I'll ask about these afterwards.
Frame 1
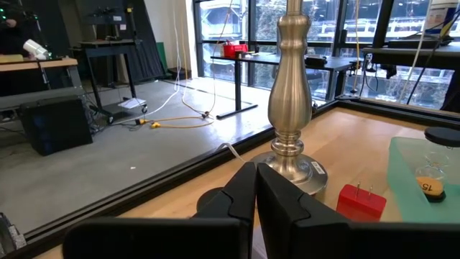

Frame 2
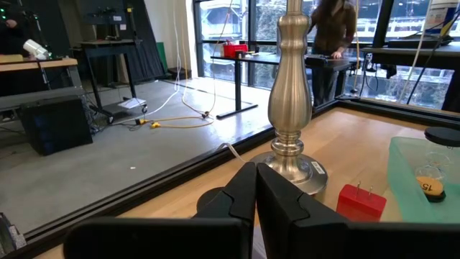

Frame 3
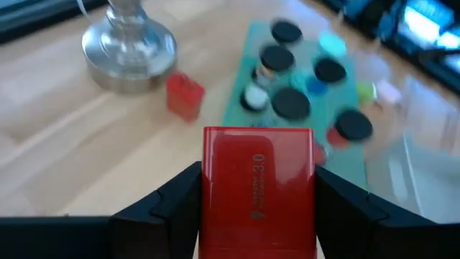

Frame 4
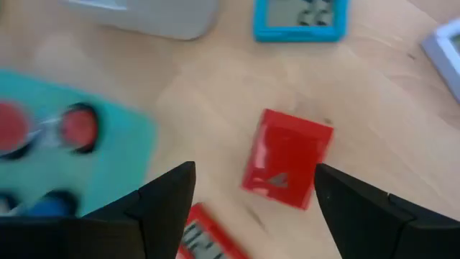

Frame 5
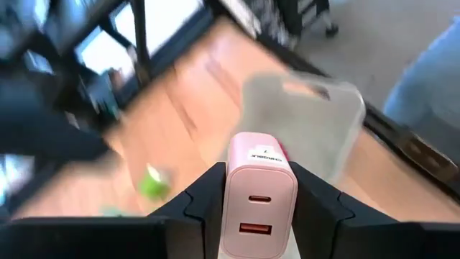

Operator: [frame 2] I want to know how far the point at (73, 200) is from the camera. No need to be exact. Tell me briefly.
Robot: 5 feet, roughly.
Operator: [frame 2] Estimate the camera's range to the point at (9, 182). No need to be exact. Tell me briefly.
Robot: Maybe 6 feet.
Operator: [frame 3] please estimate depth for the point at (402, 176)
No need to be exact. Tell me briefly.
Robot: The depth is 1 foot.
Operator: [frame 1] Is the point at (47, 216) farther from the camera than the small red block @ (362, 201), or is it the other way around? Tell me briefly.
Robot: The point at (47, 216), by depth.
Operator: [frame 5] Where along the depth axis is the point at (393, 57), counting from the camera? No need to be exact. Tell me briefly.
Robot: It's about 3 feet away.
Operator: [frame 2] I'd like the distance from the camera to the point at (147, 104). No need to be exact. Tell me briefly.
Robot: Around 12 feet.
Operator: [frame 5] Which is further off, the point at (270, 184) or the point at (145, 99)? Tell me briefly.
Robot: I think the point at (145, 99).
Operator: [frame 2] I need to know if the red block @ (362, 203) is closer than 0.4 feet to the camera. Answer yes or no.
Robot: No
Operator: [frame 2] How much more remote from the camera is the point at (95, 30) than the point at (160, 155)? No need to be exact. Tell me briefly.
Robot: by 3 feet
